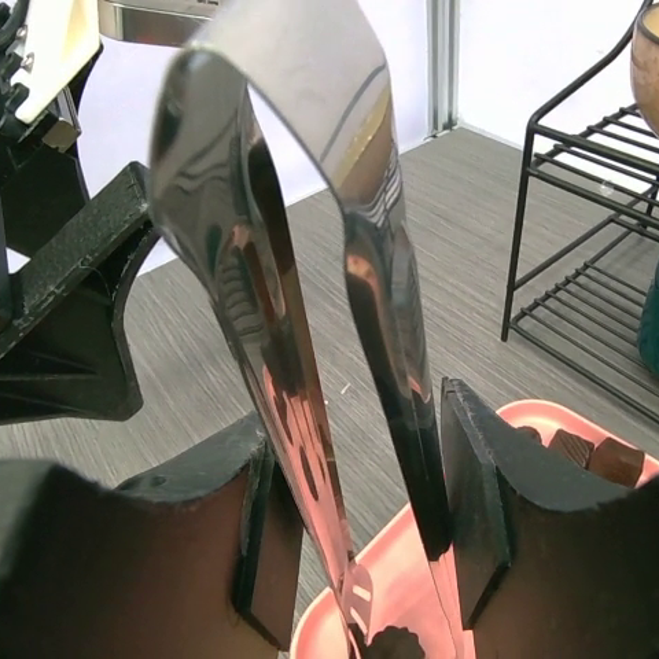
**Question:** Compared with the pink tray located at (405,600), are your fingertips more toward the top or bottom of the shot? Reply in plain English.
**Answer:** The fingertips are nearer the top of the shot than the pink tray located at (405,600).

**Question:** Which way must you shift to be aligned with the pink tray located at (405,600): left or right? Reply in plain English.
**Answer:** With respect to the fingers, the pink tray is located on the right.

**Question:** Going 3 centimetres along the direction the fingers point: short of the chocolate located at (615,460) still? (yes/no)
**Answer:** Yes

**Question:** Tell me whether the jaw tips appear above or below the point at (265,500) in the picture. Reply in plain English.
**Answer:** The jaw tips appear above the point at (265,500) in the picture.

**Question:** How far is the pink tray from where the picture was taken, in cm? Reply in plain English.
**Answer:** The camera is separated from the pink tray by 27.5 centimetres.

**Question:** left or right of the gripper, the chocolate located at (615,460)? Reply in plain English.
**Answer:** Relative to the gripper, the chocolate located at (615,460) is on the right.

